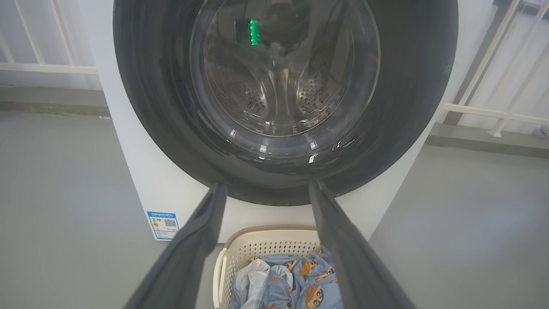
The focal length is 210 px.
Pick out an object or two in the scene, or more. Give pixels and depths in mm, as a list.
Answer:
- clothes [296, 278]: 462 mm
- washing machine door [411, 107]: 318 mm
- blue label [162, 223]: 503 mm
- basket [266, 234]: 485 mm

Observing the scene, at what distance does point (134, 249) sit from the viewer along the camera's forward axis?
53.7 centimetres

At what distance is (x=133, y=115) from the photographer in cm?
35.2

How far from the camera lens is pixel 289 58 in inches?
13.64

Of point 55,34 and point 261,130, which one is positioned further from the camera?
point 55,34

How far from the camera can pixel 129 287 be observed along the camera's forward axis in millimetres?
454

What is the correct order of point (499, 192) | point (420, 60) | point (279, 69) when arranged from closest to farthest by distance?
point (420, 60) < point (279, 69) < point (499, 192)

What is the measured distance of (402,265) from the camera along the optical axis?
1.849 ft

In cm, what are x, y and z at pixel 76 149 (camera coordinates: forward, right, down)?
(87.9, -83.8, 0.7)

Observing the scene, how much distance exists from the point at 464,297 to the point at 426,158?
72.0cm

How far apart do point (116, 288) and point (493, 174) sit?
1525mm

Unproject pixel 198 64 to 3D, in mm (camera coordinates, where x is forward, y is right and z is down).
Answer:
(325, -114, -128)

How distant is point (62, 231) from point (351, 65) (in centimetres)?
82.1

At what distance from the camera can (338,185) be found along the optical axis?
39.9cm

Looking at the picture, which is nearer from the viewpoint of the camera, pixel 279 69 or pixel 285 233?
pixel 279 69

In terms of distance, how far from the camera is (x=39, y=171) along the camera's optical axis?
739mm

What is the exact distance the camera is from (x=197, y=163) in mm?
381

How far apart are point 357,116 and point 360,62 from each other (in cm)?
8.7
